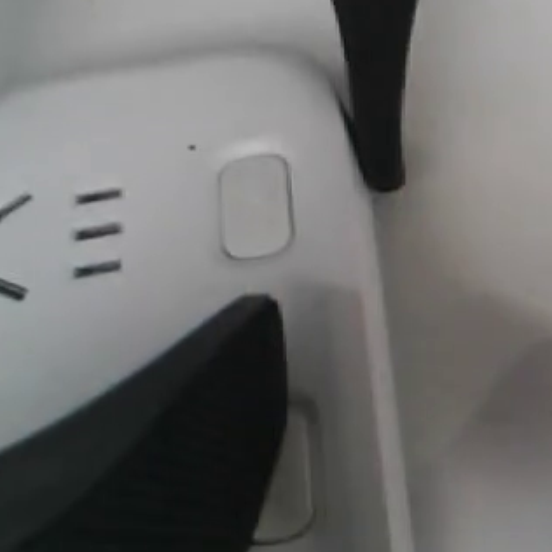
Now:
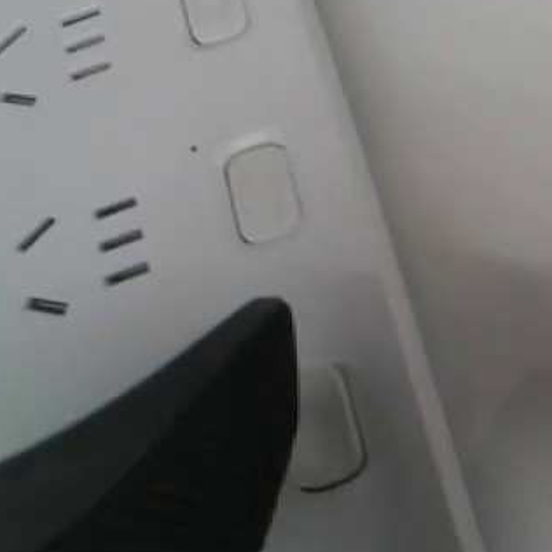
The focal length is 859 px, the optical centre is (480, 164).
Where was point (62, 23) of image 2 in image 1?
hidden
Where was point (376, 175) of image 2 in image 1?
out of view
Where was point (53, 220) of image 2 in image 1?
out of view
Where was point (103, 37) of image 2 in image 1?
hidden
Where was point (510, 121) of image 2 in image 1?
out of view
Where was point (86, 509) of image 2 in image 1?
on the gripper
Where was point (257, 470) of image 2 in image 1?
on the gripper
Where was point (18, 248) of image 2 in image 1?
out of view
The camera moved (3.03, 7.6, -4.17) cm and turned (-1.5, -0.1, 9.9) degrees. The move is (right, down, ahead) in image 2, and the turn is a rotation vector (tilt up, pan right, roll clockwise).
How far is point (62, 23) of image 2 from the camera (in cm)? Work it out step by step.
In image 1: hidden, so can't triangulate
Depth by eye ~ 16.7 cm
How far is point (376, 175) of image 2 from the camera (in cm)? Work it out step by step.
In image 1: out of view, so can't triangulate
Depth by eye ~ 17.4 cm
